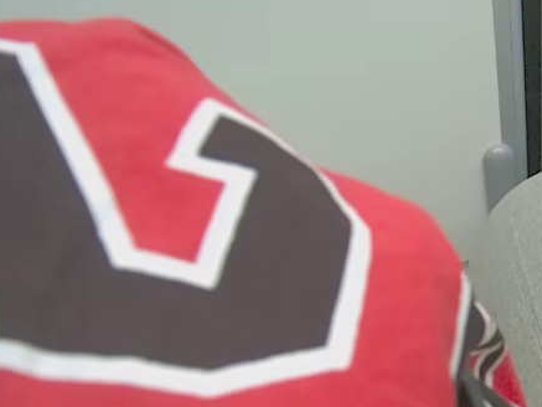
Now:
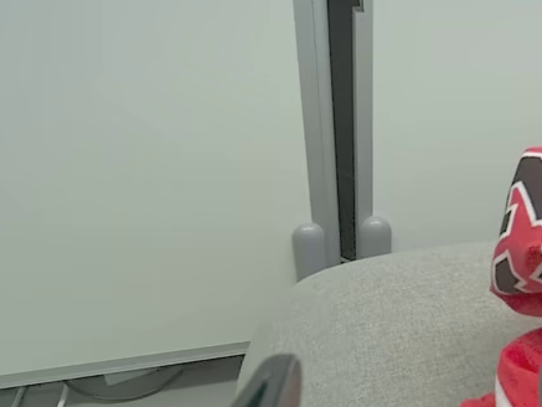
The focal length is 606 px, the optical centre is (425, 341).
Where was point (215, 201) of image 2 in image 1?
[412, 130]
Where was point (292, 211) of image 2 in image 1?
[482, 133]
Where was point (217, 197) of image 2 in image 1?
[414, 126]
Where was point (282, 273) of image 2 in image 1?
[474, 194]
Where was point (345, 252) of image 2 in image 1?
[531, 171]
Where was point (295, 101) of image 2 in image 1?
[487, 21]
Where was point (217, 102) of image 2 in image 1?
[415, 31]
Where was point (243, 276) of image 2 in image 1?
[436, 201]
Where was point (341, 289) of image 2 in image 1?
out of view
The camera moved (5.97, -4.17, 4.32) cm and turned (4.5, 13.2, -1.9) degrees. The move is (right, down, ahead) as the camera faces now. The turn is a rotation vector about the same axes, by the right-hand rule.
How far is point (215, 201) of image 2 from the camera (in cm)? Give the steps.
In image 1: (412, 130)
Lens distortion: small
With the camera's turn undone = (412, 130) rotated by (-4.5, -13.2, 1.9) degrees = (278, 174)
Parallax in x = 278 − 215 = 63 px
Pixels from centre = 278 − 425 = -147 px
Depth = (focal length × move right − pixels from centre × move ahead) ÷ parallax = (606 × 5.97 − (-147) × 4.32) ÷ 63 = (3617.82 − (-635.04)) ÷ 63 = 4252.86 ÷ 63 = 67.5 cm
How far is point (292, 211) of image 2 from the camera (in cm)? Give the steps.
In image 1: (482, 133)
Lens distortion: small
With the camera's turn undone = (482, 133) rotated by (-4.5, -13.2, 1.9) degrees = (348, 184)
Parallax in x = 348 − 292 = 56 px
Pixels from centre = 348 − 425 = -77 px
Depth = (focal length × move right − pixels from centre × move ahead) ÷ parallax = (606 × 5.97 − (-77) × 4.32) ÷ 56 = (3617.82 − (-332.64)) ÷ 56 = 3950.46 ÷ 56 = 70.5 cm
